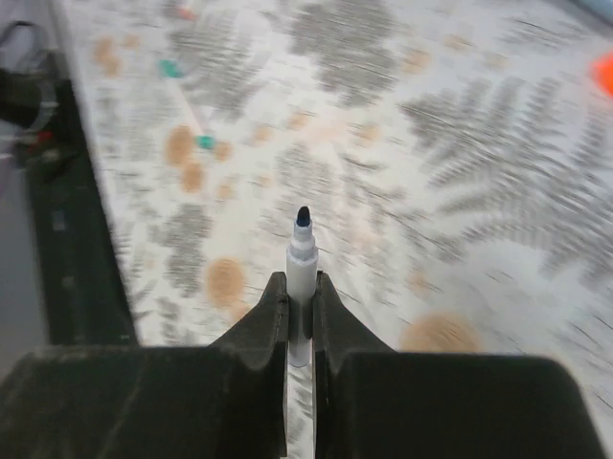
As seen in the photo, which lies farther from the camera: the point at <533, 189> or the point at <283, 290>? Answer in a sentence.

As for the point at <533, 189> and the point at <283, 290>, the farther away is the point at <533, 189>.

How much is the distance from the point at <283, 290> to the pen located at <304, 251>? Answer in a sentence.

The estimated distance from the pen located at <304, 251> to the point at <283, 290> is 0.7 inches.

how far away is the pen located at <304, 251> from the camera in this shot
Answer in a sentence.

The distance between the lens and the pen located at <304, 251> is 4.4 inches.

